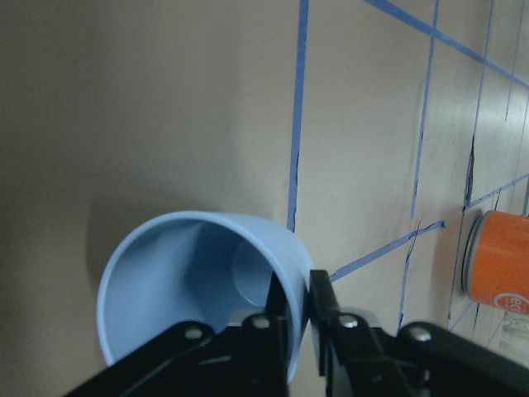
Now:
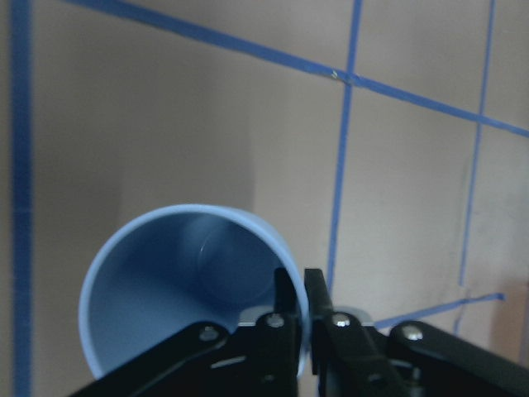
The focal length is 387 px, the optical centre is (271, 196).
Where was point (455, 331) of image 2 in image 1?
[406, 264]
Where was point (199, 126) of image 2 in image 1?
[96, 11]
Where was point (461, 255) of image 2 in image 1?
[413, 186]
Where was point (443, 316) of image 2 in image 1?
[398, 252]
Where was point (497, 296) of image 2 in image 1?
[439, 224]
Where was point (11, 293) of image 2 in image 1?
out of view
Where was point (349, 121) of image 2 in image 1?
[307, 21]
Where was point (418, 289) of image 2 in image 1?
[377, 226]
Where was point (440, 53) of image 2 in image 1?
out of view
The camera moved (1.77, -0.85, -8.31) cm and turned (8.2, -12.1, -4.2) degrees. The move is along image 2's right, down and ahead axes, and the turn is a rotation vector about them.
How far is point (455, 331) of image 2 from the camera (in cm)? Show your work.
In image 1: (406, 264)
Lens distortion: small
Corrected for the turn = (406, 264) rotated by (-8.2, 12.1, 4.2) degrees = (506, 348)
Shift in x = 506 - 455 = 51 px
Pixels from centre = 506 - 271 = 235 px
Depth = (focal length * move right - pixels from centre * move ahead) / shift = (387 * 1.77 - 235 * (-8.31)) / 51 = (684.99 - (-1952.85)) / 51 = 2637.84 / 51 = 51.7 cm
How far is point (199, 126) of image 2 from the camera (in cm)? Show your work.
In image 1: (96, 11)
Lens distortion: small
Corrected for the turn = (96, 11) rotated by (-8.2, 12.1, 4.2) degrees = (204, 76)
Shift in y = 76 - 126 = -50 px
Pixels from centre = 76 - 196 = -120 px
Depth = (focal length * move down - pixels from centre * move ahead) / shift = (387 * (-0.85) - (-120) * (-8.31)) / (-50) = (-328.95 - 997.2) / (-50) = -1326.15 / (-50) = 26.5 cm
